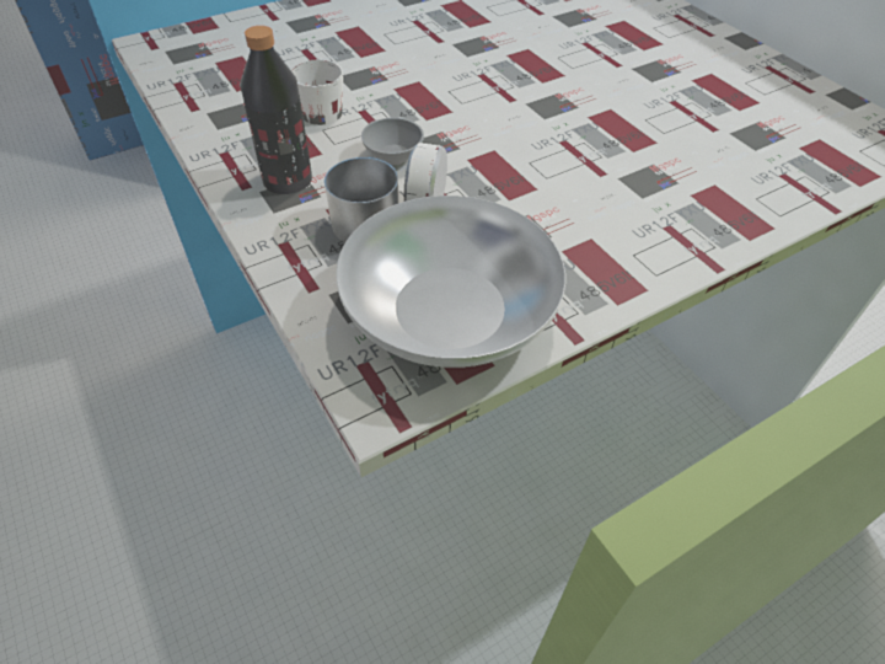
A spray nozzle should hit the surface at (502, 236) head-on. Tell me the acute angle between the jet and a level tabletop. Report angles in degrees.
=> 44
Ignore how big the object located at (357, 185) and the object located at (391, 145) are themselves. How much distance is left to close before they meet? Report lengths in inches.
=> 2.2
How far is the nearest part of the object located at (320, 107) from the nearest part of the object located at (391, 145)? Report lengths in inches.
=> 2.9
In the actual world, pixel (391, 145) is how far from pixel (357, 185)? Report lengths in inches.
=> 4.8
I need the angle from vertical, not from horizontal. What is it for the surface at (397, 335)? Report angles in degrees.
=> 62
